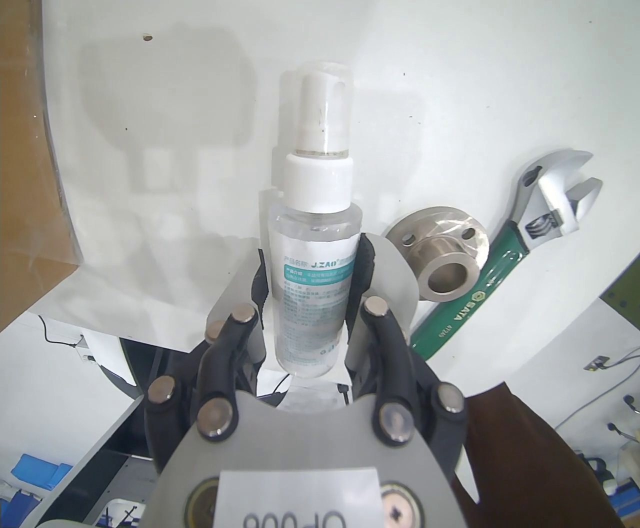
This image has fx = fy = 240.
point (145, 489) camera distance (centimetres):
47.9
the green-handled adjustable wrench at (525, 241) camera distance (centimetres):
11.8
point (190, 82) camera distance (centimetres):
9.5
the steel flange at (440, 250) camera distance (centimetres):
11.1
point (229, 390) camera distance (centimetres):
6.3
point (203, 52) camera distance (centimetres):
8.9
